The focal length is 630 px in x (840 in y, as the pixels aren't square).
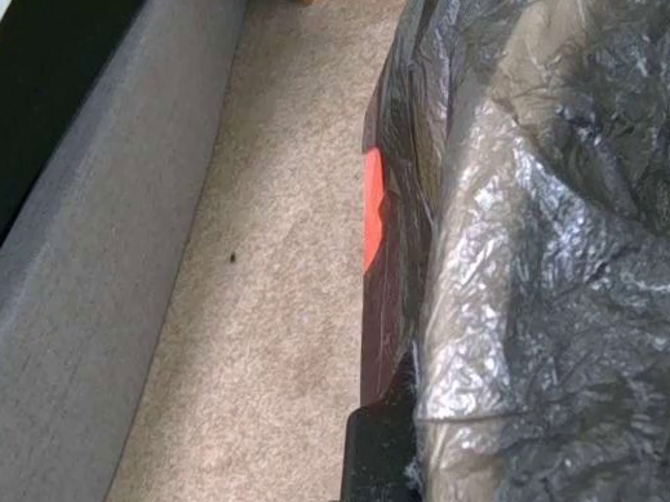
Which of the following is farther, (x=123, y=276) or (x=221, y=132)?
(x=221, y=132)

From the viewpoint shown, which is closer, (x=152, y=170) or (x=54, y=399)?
(x=54, y=399)

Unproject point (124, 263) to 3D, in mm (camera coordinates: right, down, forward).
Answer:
(-218, 12, 677)

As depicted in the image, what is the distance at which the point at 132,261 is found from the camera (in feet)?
2.271

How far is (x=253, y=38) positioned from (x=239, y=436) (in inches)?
22.86

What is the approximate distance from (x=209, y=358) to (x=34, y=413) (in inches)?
7.18

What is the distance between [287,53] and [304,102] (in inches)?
4.59

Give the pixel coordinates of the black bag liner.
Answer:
[571, 257]

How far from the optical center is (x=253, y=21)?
42.26 inches

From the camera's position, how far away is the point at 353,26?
97.1cm

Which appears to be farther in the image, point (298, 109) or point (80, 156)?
point (298, 109)

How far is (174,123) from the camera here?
2.649 ft

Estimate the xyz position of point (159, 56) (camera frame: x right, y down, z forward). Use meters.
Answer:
(-0.207, -0.171, 0.787)

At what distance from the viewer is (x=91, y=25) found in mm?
671

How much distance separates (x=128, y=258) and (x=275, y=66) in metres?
0.383

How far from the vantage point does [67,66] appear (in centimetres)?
63.9

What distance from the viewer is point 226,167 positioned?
874 millimetres

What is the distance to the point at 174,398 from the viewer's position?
673 millimetres
